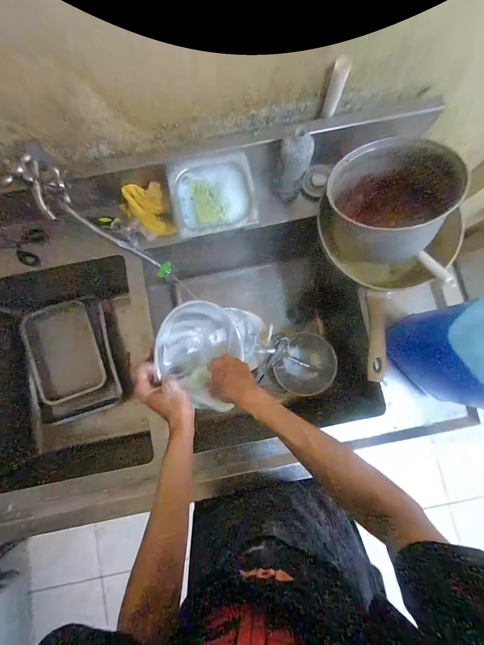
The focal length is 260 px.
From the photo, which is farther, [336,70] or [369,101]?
[369,101]

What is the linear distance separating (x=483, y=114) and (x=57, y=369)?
1.519 metres

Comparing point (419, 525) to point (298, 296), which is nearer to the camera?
point (419, 525)

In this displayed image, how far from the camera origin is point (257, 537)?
42.1 centimetres

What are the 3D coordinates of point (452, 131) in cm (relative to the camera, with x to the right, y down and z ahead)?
(64.5, -58.4, 79.8)

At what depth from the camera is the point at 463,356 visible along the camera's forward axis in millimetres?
401

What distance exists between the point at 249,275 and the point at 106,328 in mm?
528

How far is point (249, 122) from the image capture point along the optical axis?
21.94 inches

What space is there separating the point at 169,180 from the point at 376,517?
0.669 metres

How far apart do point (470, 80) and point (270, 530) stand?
3.952ft

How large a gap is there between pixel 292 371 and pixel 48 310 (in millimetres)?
832

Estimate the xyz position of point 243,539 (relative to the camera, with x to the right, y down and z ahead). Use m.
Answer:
(0.003, 0.348, 0.416)

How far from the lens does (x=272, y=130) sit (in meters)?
0.575

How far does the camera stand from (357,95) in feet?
1.786

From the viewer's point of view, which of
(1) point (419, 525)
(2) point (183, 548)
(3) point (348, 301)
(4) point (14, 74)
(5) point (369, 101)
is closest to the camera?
(1) point (419, 525)

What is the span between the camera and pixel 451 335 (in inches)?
16.05

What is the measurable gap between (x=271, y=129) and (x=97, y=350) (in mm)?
808

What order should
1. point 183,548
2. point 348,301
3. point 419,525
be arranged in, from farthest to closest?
point 348,301 > point 183,548 > point 419,525

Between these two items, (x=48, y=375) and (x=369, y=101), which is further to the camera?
(x=48, y=375)

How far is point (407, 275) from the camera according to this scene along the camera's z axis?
1.890 ft

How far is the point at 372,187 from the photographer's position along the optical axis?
1.965ft

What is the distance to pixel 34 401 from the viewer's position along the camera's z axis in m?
0.845

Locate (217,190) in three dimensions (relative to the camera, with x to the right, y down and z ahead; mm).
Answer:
(-54, -289, 570)
